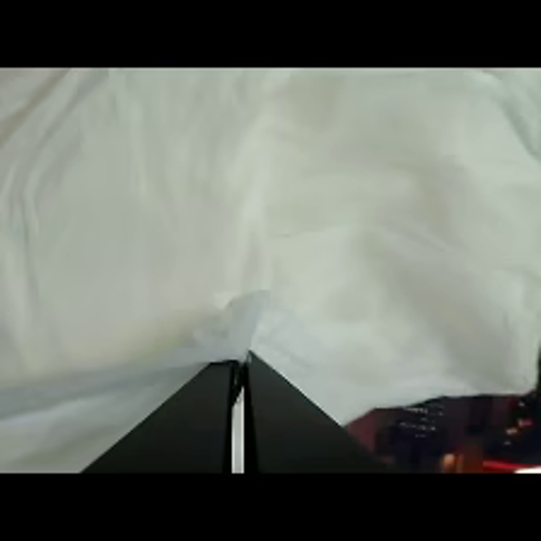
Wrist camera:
### Looking at this photo, what's the depth of the surface at [42, 97]?
19.6 cm

### If I'm looking through this camera, how far away is the surface at [189, 158]?
21.5 cm

### How far back from the lens is the surface at [184, 136]?
21.2 cm

### Compute the depth of the surface at [134, 245] in camera coordinates.
22.3 cm

### Checking: how far is the surface at [143, 119] from my camera right now?
20.5 cm

